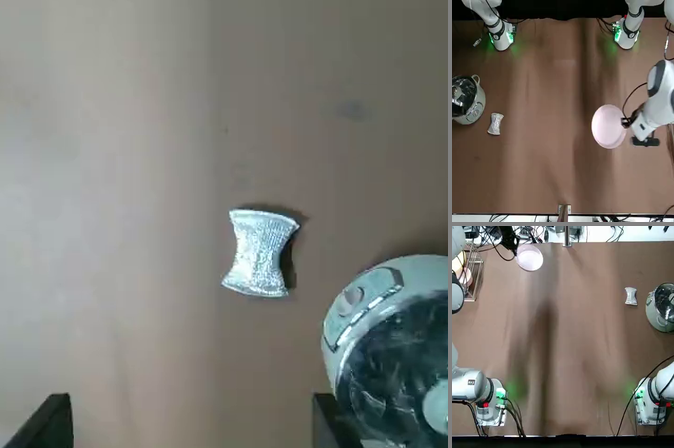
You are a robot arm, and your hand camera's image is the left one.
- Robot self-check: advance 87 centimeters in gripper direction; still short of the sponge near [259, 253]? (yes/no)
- no
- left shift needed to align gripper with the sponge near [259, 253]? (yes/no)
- no
